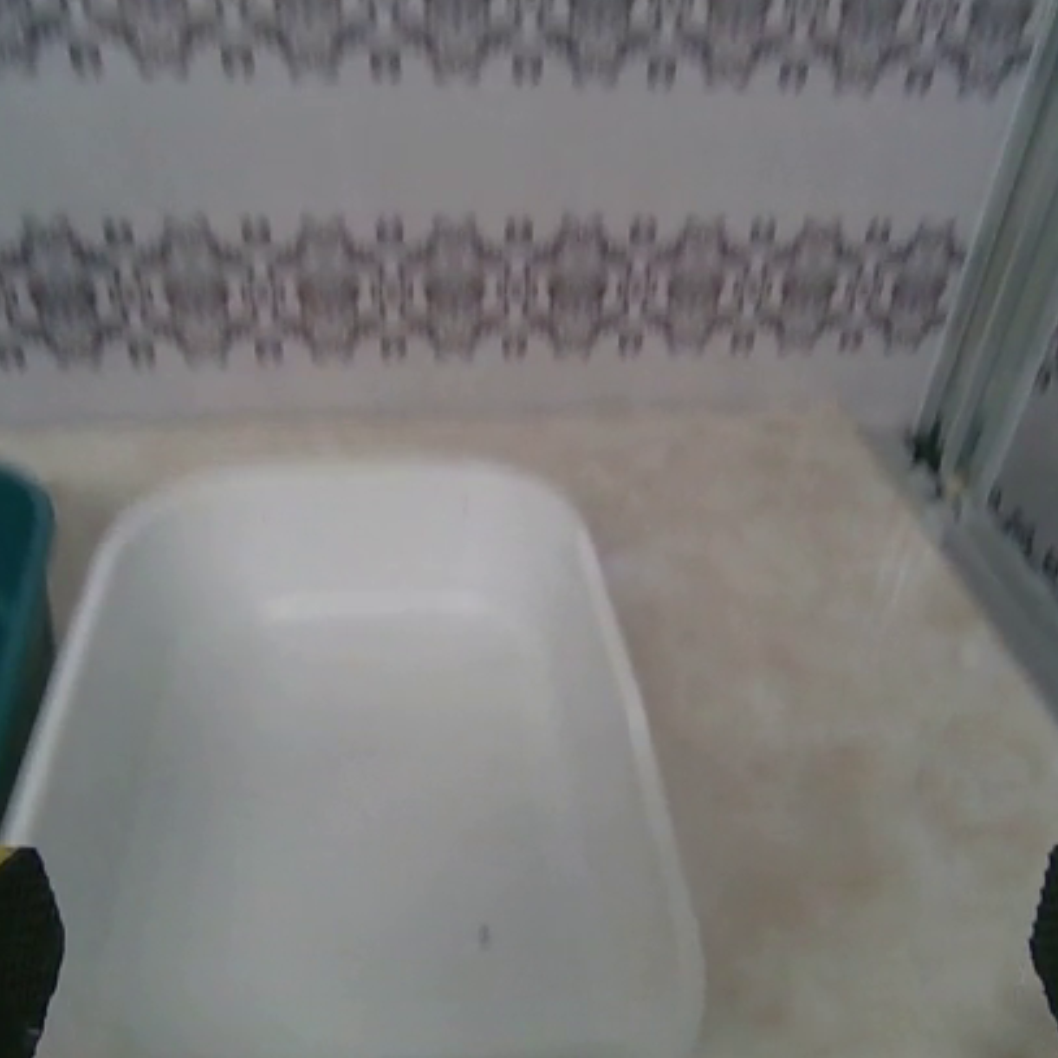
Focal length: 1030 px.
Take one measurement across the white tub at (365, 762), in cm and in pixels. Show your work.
Physical size ~ 16.5 cm
Opposite edges: (16, 791), (664, 791)
Size in the image = 664 - 16 = 648 px
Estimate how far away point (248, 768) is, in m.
0.341
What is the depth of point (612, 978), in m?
0.284
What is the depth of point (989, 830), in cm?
34.6
